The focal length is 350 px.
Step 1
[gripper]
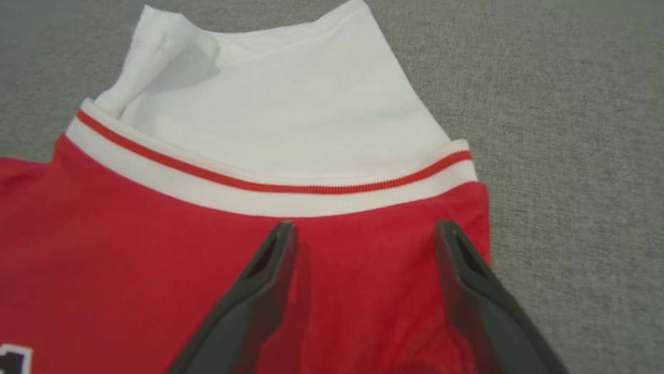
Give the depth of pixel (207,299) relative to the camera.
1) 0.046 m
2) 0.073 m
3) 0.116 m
3
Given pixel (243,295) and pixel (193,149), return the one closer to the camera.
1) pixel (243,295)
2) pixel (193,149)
1
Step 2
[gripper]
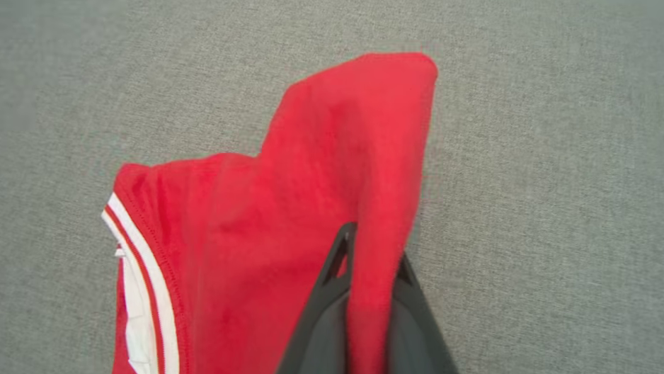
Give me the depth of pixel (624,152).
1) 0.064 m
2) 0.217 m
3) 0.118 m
2
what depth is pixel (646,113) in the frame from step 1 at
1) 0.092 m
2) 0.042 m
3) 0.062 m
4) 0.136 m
4
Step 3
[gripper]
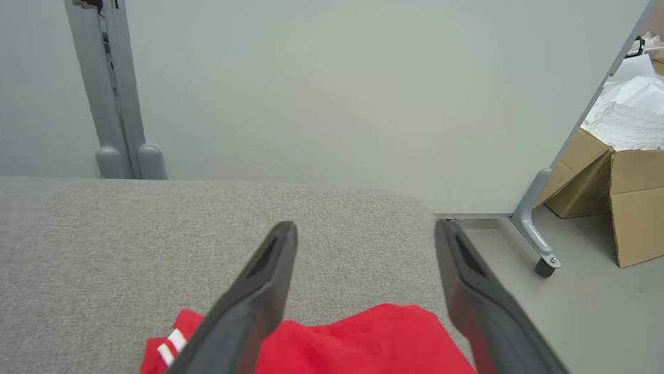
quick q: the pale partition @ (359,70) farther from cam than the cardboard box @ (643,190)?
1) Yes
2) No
2
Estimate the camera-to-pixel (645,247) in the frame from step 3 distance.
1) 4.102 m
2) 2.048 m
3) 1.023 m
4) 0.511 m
3
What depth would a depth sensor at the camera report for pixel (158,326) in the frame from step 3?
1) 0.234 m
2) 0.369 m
1
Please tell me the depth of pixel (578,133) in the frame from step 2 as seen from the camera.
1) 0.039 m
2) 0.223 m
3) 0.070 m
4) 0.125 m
2
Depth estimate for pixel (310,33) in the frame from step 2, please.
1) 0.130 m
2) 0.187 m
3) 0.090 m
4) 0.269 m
4
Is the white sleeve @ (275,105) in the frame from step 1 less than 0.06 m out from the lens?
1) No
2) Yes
1
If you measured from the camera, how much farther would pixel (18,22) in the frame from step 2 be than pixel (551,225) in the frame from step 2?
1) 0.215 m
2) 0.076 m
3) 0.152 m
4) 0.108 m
4
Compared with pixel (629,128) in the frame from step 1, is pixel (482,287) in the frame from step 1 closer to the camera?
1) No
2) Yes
2
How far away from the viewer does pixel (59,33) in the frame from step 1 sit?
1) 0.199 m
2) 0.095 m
1
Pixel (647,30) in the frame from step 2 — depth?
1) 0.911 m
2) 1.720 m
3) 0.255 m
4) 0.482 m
3
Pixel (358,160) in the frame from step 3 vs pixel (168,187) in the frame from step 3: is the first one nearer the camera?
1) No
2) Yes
1
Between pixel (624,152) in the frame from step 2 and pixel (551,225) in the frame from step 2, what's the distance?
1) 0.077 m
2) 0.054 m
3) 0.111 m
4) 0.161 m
1
